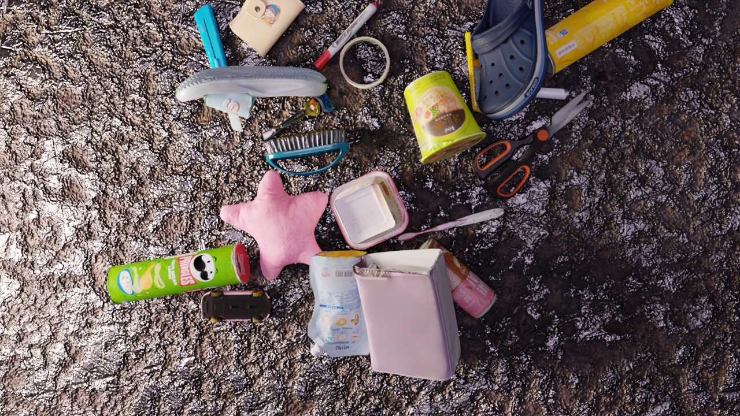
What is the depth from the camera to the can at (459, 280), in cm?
89.0
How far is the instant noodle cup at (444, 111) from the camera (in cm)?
86.0
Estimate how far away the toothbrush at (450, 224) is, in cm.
90.8
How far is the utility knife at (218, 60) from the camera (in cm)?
92.4
